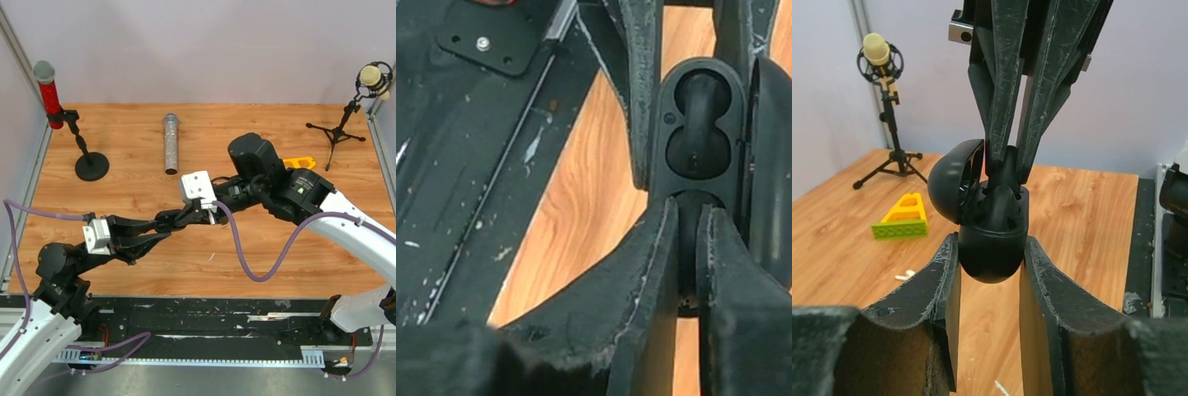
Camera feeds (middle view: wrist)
- line length the point at [435, 306] to the case @ [676, 166]: 12.9 inches
- 3D distance between the point at [650, 67] and the point at [575, 61]: 13.6 inches
- farthest of the point at [650, 67] and the point at [704, 214]: the point at [650, 67]
- the case @ [676, 166] depth estimate: 6.1 inches
- Euclidean distance the point at [704, 214] to the point at [542, 278]: 12.9 inches
- the point at [435, 306] observed depth: 17.7 inches
- shallower of the point at [542, 278] and the point at [679, 182]: the point at [679, 182]
